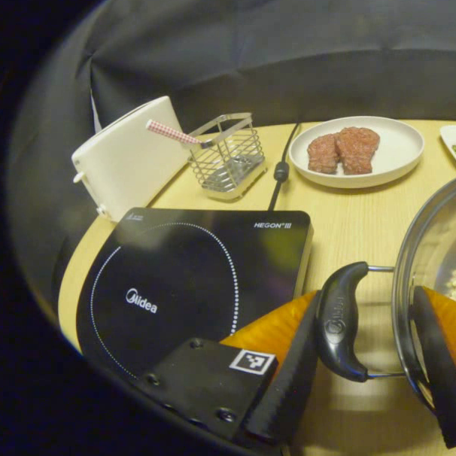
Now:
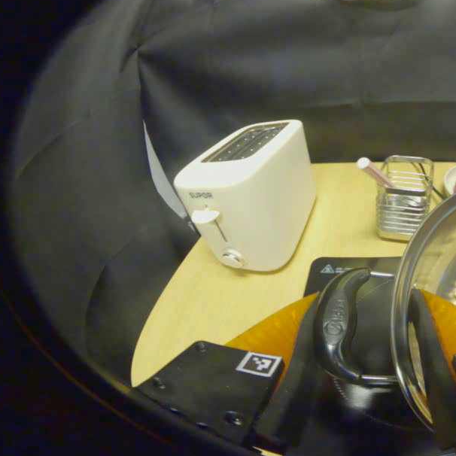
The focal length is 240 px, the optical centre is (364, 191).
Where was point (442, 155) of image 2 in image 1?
[325, 113]
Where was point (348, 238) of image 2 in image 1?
[190, 199]
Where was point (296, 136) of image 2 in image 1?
[155, 110]
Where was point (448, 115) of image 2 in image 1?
[324, 70]
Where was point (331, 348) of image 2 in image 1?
on the gripper
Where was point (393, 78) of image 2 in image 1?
[263, 42]
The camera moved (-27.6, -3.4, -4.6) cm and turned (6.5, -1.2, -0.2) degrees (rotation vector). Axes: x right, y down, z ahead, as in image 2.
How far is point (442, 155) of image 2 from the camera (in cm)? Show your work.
In image 1: (325, 113)
Lens distortion: too large to triangulate
Depth ≈ 59.4 cm
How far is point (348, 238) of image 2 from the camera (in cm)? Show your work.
In image 1: (190, 199)
Lens distortion: too large to triangulate
Depth ≈ 39.6 cm
